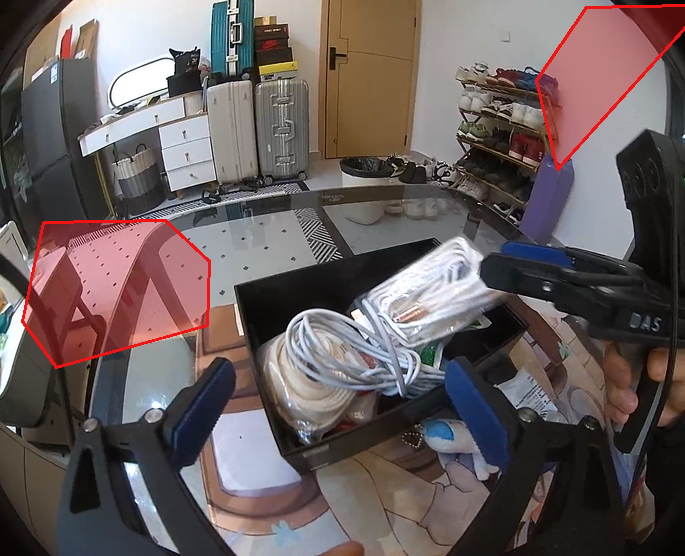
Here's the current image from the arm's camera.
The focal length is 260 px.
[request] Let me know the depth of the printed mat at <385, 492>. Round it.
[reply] Close to 13 cm.
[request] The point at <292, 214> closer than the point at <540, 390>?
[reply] no
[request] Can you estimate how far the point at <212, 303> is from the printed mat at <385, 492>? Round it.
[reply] Straight line: 24 cm.
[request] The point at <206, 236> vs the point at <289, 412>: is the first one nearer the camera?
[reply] no
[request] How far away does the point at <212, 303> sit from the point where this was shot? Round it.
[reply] Somewhere near 26 cm.
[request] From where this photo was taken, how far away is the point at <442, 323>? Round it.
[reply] About 16 cm.
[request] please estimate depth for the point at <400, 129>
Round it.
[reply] Close to 218 cm.
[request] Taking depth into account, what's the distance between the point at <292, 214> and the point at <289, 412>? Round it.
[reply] Somewhere around 36 cm.
